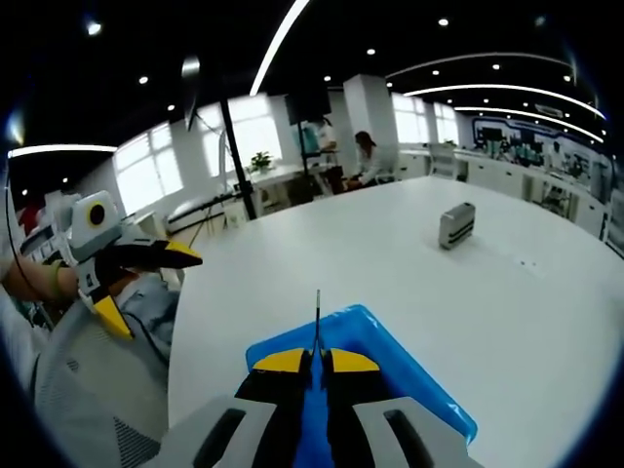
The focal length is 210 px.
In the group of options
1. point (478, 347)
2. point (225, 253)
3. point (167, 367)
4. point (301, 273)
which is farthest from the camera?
point (225, 253)

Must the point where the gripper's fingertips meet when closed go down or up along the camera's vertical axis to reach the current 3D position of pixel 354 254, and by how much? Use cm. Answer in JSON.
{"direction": "up", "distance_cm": 5.3}

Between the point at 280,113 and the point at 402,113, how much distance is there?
10.075 feet

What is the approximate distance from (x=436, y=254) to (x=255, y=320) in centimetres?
32.3

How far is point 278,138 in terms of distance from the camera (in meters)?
3.728

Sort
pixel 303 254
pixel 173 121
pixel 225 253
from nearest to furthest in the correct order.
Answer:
pixel 303 254 → pixel 225 253 → pixel 173 121

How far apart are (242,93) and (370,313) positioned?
4.558m

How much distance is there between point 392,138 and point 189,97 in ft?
12.843

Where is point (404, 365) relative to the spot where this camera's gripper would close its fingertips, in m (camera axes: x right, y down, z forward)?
(0.067, 0.029, 0.008)

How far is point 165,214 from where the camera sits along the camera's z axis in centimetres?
333.0

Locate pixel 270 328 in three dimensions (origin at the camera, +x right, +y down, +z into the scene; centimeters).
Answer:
(-5.8, 10.3, 25.4)

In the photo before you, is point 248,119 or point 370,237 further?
point 248,119

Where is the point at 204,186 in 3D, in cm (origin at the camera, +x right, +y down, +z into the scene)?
(-217.1, -124.8, 349.3)

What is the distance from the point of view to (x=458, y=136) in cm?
478.8

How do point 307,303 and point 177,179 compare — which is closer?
point 307,303

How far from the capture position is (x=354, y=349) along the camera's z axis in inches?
7.80

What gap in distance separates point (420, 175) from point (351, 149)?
1977mm

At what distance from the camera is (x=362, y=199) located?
0.702 metres

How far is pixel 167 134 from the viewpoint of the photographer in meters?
2.773

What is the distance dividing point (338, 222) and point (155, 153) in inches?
170.23

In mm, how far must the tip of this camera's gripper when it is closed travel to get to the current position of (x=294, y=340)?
62

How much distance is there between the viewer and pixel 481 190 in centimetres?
64.8

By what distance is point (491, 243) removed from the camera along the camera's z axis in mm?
317

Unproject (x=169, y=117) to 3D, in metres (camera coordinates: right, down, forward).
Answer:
(-2.860, -2.610, 2.637)

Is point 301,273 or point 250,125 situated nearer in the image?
point 301,273

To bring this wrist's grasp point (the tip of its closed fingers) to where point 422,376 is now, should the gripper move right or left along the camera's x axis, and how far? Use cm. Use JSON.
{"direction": "right", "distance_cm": 7.5}

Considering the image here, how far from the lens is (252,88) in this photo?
9.373 feet
